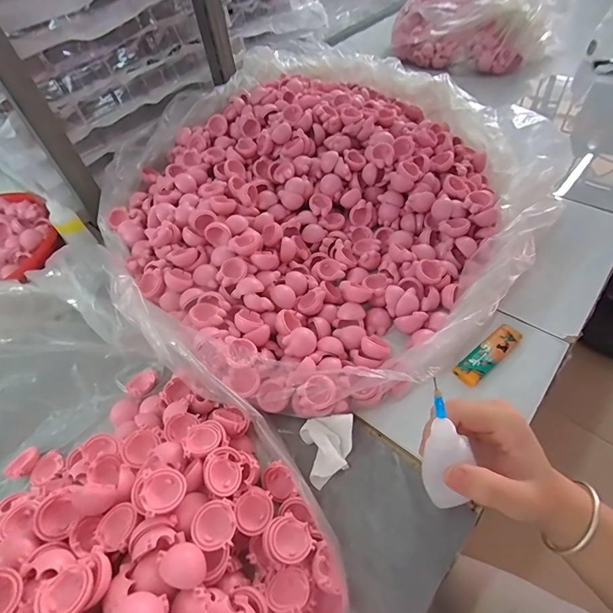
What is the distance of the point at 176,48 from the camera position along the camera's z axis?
56.2 centimetres

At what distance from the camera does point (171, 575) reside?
9.07 inches

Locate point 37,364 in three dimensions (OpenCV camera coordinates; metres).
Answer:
(-0.269, 0.058, 0.379)

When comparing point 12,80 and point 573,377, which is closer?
point 12,80

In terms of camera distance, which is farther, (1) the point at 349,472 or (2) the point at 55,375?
(2) the point at 55,375

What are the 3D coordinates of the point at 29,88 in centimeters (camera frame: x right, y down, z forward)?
(-31.1, -24.5, 42.5)

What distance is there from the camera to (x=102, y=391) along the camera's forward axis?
1.289 feet

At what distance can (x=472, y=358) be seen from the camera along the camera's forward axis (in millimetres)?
364

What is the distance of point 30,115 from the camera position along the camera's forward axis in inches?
17.39

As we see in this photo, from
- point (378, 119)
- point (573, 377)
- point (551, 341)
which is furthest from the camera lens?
point (573, 377)

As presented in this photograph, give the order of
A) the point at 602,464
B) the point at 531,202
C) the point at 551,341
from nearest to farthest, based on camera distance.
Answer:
the point at 551,341, the point at 531,202, the point at 602,464

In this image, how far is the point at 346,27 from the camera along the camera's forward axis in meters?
1.088

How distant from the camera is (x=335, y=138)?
50.2 cm

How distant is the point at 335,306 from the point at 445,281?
0.409 feet

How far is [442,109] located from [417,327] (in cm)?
39.5

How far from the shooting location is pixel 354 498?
310mm

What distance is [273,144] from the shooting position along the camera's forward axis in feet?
1.684

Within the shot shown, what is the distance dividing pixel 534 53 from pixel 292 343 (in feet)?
2.889

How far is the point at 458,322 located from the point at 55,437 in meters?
0.411

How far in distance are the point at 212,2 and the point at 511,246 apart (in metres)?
0.512

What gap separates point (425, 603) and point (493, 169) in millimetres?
493

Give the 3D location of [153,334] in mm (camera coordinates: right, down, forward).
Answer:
(-143, 26, 352)
